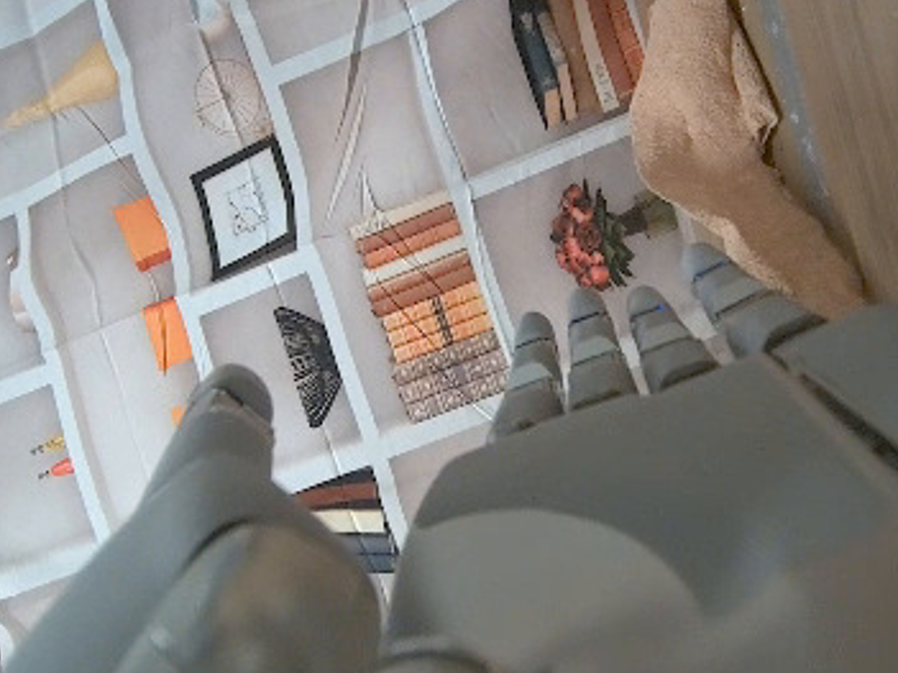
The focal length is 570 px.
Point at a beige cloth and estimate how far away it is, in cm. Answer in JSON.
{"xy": [704, 108], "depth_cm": 28.9}
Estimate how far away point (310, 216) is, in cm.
55.0
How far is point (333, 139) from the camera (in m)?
0.55
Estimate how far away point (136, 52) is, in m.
0.56
